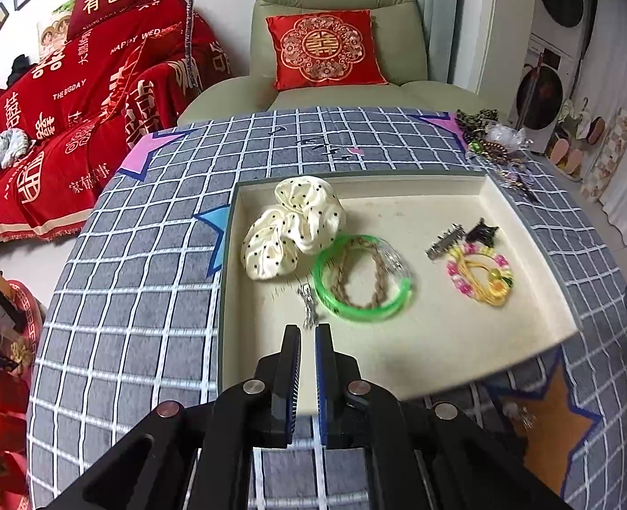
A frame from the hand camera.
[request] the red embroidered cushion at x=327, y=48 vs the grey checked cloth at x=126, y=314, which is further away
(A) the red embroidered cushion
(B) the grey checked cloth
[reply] A
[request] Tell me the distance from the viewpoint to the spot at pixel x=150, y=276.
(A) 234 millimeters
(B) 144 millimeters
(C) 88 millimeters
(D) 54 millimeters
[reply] A
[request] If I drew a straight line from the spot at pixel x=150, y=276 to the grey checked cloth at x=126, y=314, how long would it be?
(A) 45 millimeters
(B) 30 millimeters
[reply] A
